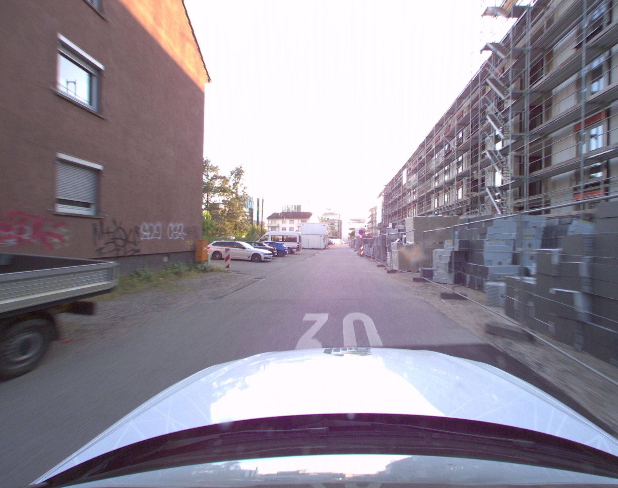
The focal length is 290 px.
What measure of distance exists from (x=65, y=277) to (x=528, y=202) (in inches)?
708

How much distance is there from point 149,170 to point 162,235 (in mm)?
2368

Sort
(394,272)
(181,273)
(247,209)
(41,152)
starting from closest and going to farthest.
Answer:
1. (41,152)
2. (181,273)
3. (394,272)
4. (247,209)

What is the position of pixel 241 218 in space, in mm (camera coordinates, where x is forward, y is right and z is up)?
(68459, -15007, 5812)

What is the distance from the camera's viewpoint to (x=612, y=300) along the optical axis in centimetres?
315

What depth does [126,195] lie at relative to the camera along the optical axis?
9.73 m

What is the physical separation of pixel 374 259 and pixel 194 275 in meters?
15.7

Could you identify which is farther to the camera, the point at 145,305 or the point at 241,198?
the point at 241,198

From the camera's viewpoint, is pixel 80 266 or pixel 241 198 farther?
pixel 241 198

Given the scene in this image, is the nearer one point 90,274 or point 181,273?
point 90,274

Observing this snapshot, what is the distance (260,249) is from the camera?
21997 millimetres

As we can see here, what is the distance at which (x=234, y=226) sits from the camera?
67727mm

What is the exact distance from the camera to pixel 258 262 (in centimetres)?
2117

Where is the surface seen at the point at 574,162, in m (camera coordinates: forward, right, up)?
(9.92, 10.31, 3.12)

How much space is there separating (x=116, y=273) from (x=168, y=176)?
775cm

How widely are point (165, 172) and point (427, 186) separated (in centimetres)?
2979

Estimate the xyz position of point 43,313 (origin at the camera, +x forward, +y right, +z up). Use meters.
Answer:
(4.38, -3.54, -0.92)

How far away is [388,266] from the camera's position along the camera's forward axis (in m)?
15.1

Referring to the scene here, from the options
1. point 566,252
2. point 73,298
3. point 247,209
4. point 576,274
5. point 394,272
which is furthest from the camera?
point 247,209

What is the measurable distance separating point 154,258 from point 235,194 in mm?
58464

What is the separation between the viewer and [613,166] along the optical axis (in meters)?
9.19

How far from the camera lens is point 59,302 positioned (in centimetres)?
414

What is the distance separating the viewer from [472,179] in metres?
21.5
